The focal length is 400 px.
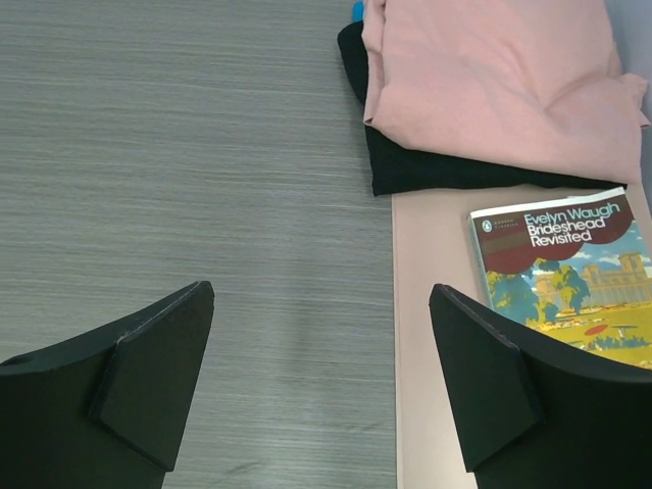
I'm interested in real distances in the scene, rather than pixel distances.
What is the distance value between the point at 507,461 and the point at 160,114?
1.386 feet

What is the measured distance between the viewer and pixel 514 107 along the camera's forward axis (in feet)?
1.117

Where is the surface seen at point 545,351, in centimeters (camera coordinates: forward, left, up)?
(8.2, -4.6, -2.2)

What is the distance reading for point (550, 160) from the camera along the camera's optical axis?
33.5cm

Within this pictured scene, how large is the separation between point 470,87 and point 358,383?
267 millimetres

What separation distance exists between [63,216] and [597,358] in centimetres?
41.8

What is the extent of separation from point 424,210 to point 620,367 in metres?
0.313

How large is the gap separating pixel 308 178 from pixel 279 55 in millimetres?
153

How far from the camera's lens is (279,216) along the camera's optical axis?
374 mm

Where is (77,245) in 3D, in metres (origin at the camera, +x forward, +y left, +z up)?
(0.360, 0.226, -0.001)

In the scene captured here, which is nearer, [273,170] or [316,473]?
[316,473]

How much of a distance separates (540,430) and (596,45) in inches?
17.33

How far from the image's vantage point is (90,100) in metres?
0.410

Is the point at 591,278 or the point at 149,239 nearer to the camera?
the point at 591,278

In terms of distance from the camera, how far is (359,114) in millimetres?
412

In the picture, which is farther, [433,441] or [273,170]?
[273,170]

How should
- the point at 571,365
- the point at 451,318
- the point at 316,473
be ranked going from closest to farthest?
the point at 571,365
the point at 451,318
the point at 316,473

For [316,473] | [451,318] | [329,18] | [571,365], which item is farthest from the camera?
[329,18]

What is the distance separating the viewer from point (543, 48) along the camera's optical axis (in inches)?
14.68

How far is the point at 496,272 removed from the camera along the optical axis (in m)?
0.334

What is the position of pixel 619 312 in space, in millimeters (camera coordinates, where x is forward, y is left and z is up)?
(308, -229, -53)

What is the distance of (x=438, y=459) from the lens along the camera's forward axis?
311mm

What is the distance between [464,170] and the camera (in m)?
0.352
